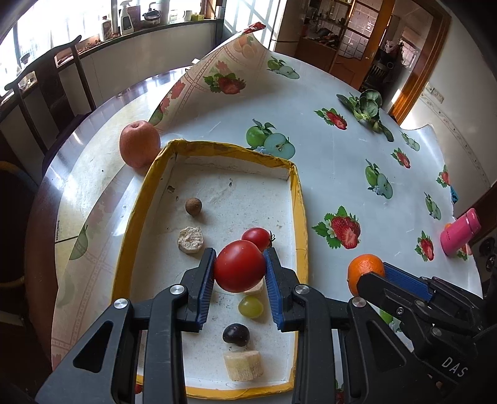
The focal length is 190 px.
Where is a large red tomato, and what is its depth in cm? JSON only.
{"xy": [239, 270], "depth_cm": 10.2}
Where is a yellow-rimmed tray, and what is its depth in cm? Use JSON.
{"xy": [300, 212], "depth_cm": 22.7}
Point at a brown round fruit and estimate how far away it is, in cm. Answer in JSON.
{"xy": [193, 206], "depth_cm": 22.8}
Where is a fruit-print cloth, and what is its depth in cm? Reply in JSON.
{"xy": [341, 161], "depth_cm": 33.1}
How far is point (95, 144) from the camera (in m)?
0.333
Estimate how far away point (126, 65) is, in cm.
79.2
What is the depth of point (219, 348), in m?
0.162
